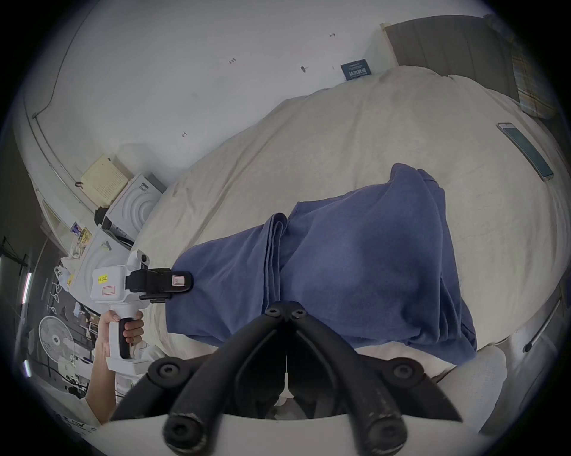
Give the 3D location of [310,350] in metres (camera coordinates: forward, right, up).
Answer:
(0.062, 0.011, -0.054)

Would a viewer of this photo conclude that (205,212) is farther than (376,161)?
Yes

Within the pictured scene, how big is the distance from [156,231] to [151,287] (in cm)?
57.3

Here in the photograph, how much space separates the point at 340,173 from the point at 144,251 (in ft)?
2.692

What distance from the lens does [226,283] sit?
0.639ft

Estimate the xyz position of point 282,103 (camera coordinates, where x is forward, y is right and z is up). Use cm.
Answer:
(81.7, -1.5, 73.1)

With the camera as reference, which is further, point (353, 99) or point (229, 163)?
point (229, 163)

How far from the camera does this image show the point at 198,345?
205 mm

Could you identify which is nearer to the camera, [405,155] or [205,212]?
[405,155]

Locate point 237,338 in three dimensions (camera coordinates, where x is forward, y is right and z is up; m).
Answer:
(0.063, -0.021, -0.048)

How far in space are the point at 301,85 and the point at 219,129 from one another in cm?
64.0

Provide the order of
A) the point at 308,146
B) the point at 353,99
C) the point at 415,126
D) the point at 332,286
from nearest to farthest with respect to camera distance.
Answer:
the point at 332,286
the point at 415,126
the point at 308,146
the point at 353,99

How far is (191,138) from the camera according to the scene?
3.494ft

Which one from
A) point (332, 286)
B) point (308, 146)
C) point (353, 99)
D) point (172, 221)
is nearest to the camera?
point (332, 286)

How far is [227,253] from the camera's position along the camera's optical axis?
23.2cm

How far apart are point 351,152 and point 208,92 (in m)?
1.131

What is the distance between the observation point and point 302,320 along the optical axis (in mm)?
77

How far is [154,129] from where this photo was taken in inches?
37.87

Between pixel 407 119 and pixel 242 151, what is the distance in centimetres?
53.7

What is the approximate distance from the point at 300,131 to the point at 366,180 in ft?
0.995

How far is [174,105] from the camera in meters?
0.837

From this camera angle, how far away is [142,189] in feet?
3.747

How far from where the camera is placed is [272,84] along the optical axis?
79.3 cm
